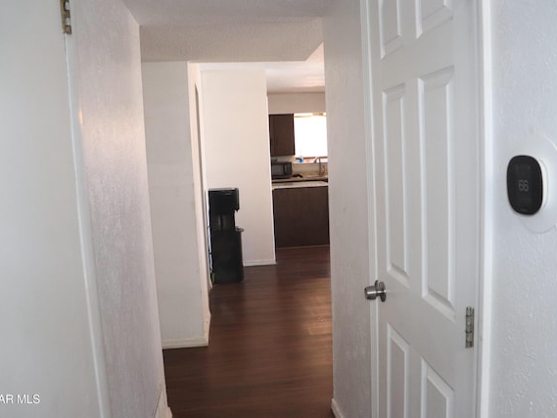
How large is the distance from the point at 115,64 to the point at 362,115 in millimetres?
1007

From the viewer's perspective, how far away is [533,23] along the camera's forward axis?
0.80 m

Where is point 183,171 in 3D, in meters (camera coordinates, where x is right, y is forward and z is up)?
(-0.73, 3.67, 0.29)

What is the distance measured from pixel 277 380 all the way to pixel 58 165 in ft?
7.36

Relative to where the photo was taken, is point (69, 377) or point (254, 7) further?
point (254, 7)

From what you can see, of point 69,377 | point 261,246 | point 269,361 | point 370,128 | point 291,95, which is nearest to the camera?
point 69,377

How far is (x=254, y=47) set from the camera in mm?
3216

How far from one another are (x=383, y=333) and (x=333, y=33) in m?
1.40

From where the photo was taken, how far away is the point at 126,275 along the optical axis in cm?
191

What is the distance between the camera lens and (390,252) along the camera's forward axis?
1.59 metres

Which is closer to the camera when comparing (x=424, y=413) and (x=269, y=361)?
(x=424, y=413)

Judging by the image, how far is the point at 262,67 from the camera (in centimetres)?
572

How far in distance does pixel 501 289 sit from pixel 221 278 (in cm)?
471

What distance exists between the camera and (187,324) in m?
3.82

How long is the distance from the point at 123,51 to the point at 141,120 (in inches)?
16.6

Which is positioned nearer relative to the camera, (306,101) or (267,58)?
(267,58)

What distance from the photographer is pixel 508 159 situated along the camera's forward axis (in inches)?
34.8

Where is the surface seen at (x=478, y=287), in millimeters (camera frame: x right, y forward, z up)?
(421, 995, -165)

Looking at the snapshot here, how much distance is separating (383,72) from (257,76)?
4.56 metres

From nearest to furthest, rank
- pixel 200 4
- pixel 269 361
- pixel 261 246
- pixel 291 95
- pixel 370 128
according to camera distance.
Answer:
pixel 370 128, pixel 200 4, pixel 269 361, pixel 261 246, pixel 291 95

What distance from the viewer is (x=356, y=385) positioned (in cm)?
223

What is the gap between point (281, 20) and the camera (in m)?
2.49

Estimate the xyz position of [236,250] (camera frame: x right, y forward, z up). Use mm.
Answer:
(-481, 5454, -471)
